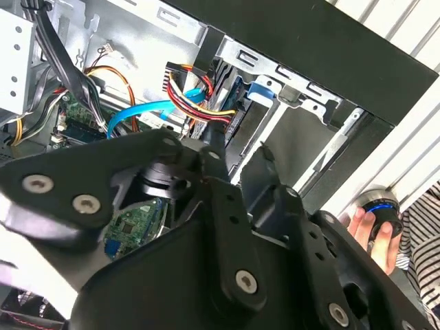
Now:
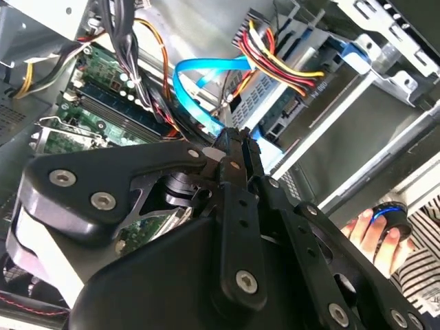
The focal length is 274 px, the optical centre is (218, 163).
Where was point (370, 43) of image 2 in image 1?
[269, 81]
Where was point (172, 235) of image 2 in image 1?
on the gripper
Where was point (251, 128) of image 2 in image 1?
hidden
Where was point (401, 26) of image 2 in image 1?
[285, 68]
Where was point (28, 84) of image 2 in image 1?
[20, 133]
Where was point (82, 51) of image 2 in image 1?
[61, 99]
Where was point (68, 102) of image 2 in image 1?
[57, 143]
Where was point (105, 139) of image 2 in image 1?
hidden
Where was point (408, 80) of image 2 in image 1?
[315, 106]
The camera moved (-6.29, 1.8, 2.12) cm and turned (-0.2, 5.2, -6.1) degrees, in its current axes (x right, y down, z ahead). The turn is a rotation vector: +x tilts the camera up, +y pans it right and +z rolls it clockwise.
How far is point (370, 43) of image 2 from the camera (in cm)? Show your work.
Same point in image 1: (269, 81)
Lens distortion: small
Corrected for the turn = (269, 81) rotated by (0.2, -5.2, 6.1) degrees = (252, 86)
Parallax in x = 252 - 370 = -118 px
Pixels from centre = 252 - 218 = 34 px
Depth = (focal length * move right - pixels from centre * move ahead) / parallax = (274 * (-6.29) - 34 * 2.12) / (-118) = (-1723.46 - 72.08) / (-118) = -1795.54 / (-118) = 15.2 cm
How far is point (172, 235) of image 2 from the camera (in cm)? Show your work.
Same point in image 1: it moves with the camera, so can't triangulate
Estimated depth ≈ 7.5 cm
